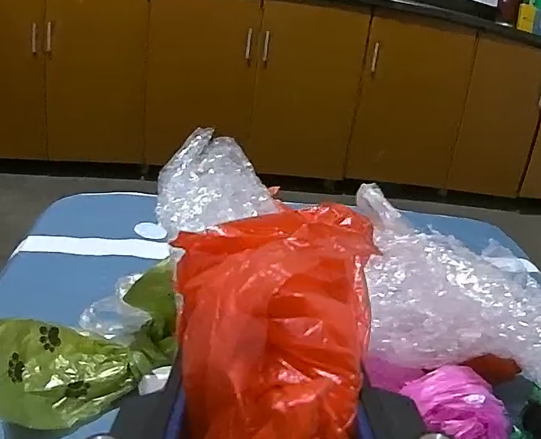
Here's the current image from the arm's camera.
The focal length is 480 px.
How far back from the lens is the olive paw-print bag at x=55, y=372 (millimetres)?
258

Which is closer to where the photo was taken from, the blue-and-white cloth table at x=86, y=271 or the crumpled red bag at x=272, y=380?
crumpled red bag

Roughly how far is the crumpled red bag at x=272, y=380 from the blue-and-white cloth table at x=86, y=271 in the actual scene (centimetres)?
34.2

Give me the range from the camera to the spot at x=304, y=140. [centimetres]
173.3

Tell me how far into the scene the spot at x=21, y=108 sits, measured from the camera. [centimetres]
157.2

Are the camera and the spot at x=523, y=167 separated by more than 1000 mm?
yes

